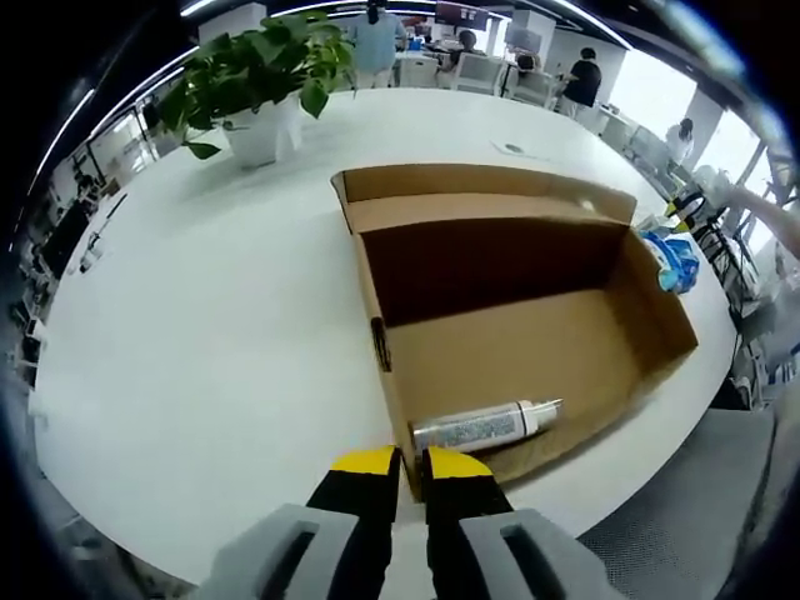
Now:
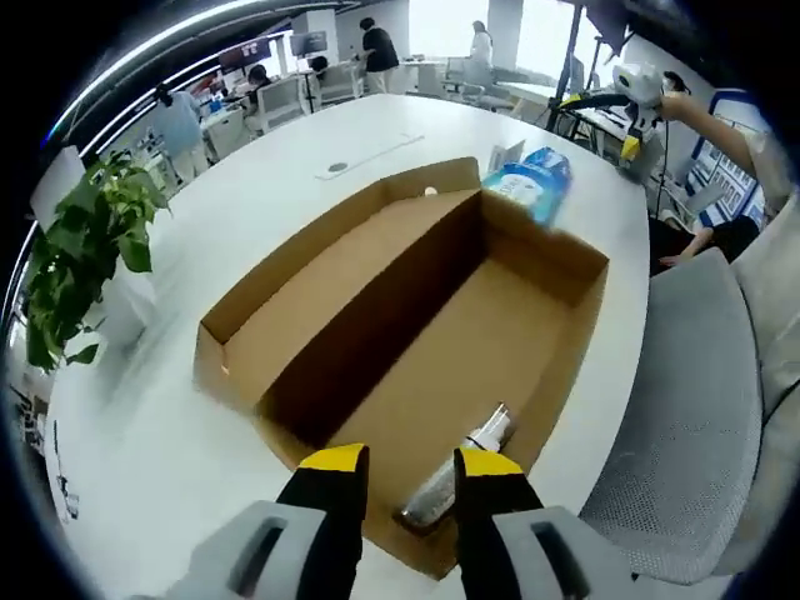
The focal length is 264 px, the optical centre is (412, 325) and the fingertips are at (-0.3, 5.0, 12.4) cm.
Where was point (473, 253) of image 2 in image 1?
[592, 273]
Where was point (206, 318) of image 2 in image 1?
[349, 172]
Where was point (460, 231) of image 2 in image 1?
[597, 244]
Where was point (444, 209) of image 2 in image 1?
[595, 217]
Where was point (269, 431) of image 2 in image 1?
[359, 266]
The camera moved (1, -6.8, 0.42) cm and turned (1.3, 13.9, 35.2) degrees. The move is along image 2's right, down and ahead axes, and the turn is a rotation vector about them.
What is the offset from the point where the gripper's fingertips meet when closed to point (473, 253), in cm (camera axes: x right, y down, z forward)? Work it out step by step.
In image 1: (592, 273)
Lens distortion: too large to triangulate
Depth ≈ 29.8 cm
Right of the camera ≈ 7.2 cm
Down from the camera ≈ -8.6 cm
From the fingertips = (right, down, depth) − fingertips = (7.2, -8.6, 29.8) − (-0.3, 5.0, 12.4) = (7.5, -13.6, 17.4) cm
Would closing now pinch that exact spot? no
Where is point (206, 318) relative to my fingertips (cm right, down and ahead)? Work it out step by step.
In image 1: (349, 172)
Lens distortion: too large to triangulate
Depth ≈ 21.6 cm
Right of the camera ≈ -21.7 cm
Down from the camera ≈ -0.8 cm
From the fingertips = (right, down, depth) − fingertips = (-21.7, -0.8, 21.6) − (-0.3, 5.0, 12.4) = (-21.4, -5.8, 9.2) cm
Would closing now pinch that exact spot? no
